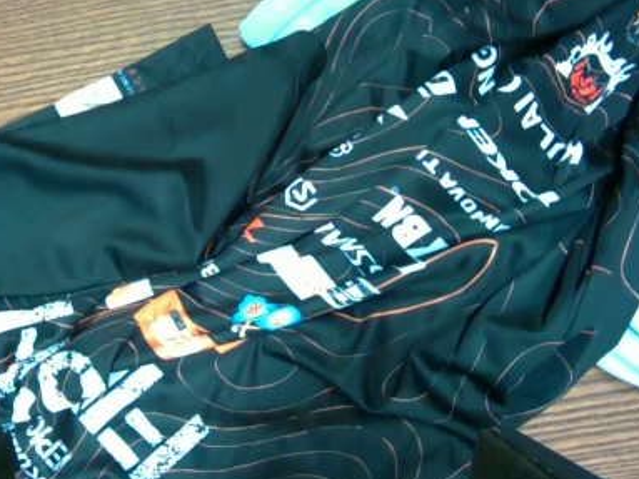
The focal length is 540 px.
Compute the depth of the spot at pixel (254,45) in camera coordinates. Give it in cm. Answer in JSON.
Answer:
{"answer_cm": 30.2}
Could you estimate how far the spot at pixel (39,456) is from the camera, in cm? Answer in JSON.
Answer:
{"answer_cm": 26.0}
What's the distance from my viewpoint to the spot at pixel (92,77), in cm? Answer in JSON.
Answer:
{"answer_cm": 30.2}
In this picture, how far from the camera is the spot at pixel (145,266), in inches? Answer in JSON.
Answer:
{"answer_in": 11.2}
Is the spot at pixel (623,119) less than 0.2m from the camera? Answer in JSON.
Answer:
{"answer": false}
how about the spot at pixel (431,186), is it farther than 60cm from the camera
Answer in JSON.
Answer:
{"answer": false}
